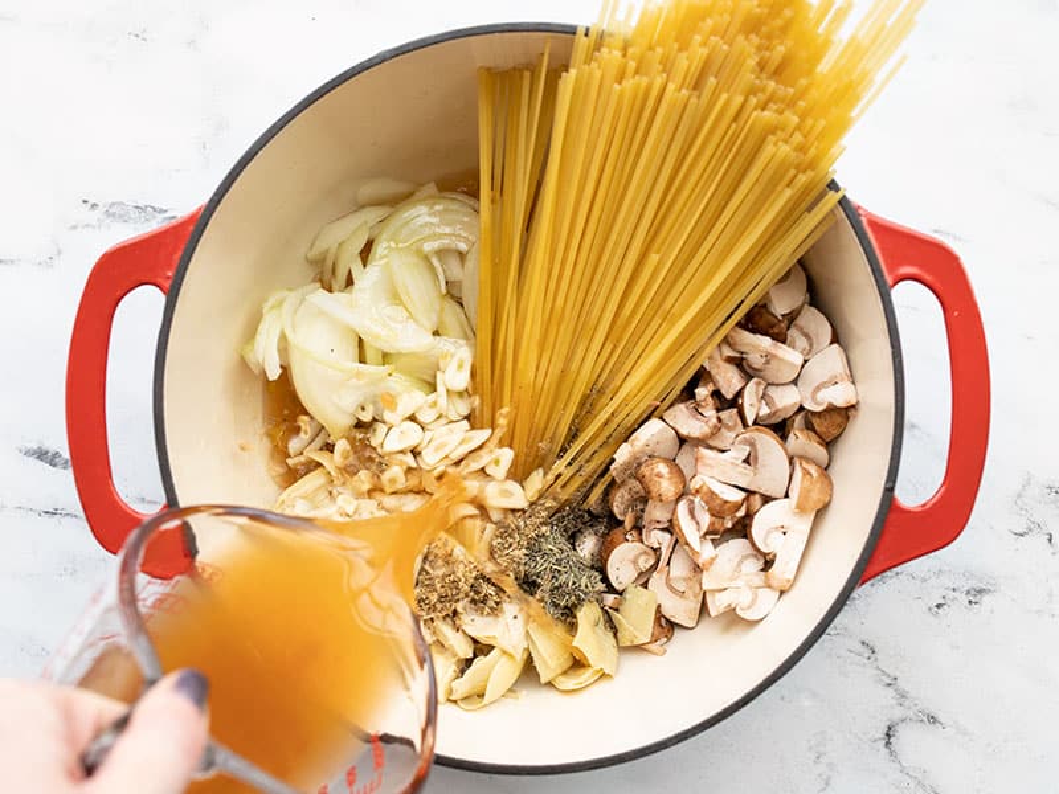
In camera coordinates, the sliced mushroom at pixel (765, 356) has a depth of 61.5 cm.
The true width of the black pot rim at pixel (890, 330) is 27.0 cm.
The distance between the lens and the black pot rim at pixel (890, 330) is 56.5 cm.
